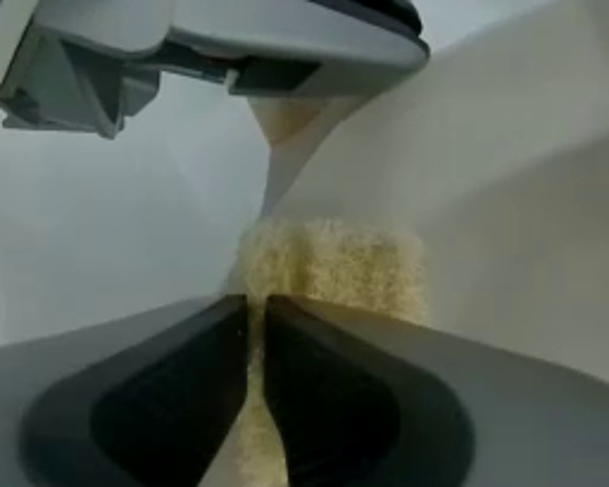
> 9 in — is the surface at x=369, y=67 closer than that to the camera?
Yes
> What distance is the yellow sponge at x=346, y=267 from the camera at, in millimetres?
Depth: 114 mm.
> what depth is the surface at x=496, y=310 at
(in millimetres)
The depth is 167 mm.
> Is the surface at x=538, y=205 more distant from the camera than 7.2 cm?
Yes
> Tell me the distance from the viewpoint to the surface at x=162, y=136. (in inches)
I'd estimate 10 in.
